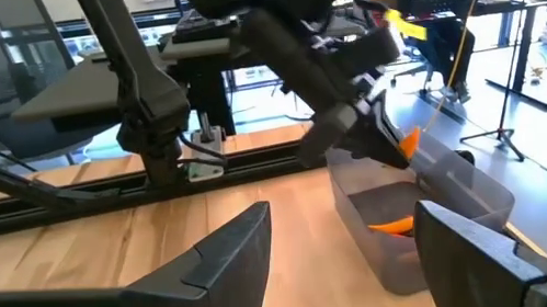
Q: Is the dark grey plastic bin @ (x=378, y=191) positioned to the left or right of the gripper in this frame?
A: right
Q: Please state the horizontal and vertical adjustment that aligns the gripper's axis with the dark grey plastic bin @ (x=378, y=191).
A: 7.8 cm to the right, 16.7 cm down
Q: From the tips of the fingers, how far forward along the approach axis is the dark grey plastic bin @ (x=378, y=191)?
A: roughly 35.7 cm
